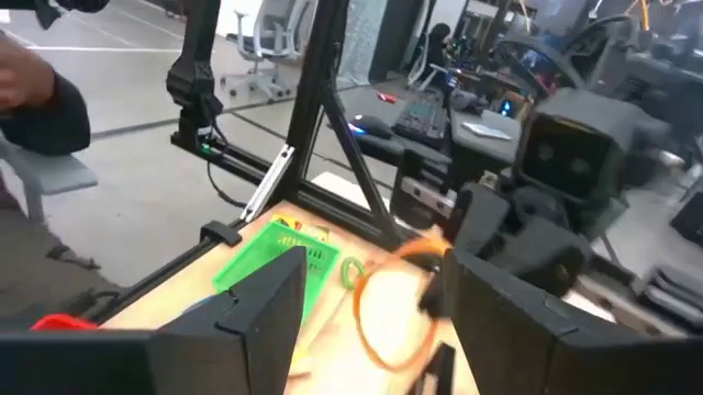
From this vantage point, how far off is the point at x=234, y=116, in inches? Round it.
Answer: Somewhere near 123 in.
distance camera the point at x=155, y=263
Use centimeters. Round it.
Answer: The point at x=155, y=263 sits about 152 cm away.
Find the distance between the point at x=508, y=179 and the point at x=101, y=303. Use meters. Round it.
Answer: Straight line: 0.42 m.
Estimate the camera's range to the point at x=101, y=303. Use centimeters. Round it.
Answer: It's 38 cm away.
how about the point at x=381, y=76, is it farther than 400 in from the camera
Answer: no
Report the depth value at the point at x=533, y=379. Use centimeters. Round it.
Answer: I'd estimate 6 cm.
